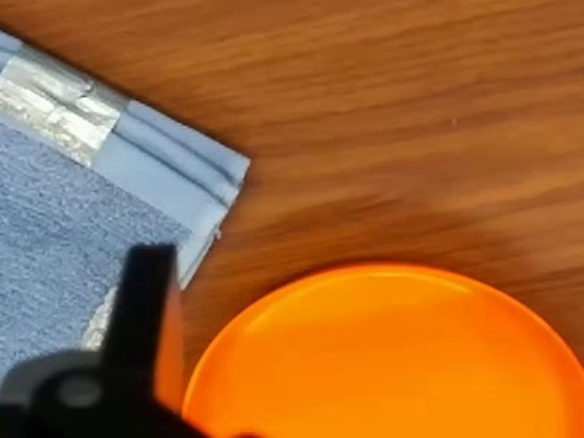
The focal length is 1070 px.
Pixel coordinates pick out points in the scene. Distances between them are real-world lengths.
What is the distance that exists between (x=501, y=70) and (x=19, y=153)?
19.3 centimetres

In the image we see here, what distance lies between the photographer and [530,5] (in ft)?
1.329

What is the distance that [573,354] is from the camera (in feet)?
1.564

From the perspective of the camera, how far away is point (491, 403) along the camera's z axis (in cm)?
48.8

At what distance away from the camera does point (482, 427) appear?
49.4 cm

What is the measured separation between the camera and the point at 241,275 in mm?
467

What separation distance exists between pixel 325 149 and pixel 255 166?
1.19 inches

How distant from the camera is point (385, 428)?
1.630ft

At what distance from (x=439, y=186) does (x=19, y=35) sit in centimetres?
18.1

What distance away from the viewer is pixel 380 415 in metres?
0.494

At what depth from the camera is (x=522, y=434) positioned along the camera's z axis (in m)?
0.494

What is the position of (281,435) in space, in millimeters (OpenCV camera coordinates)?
(-5, 100, 500)

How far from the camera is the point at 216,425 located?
1.626 feet

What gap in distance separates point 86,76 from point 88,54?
14mm

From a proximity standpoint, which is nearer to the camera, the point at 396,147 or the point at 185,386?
the point at 396,147

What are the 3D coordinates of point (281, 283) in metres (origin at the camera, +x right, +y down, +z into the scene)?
(-0.005, 0.028, 0.468)

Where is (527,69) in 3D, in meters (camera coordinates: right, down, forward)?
(0.092, -0.059, 0.417)

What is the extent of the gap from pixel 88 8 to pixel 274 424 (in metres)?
0.208

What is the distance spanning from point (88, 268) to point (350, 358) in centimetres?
12.3
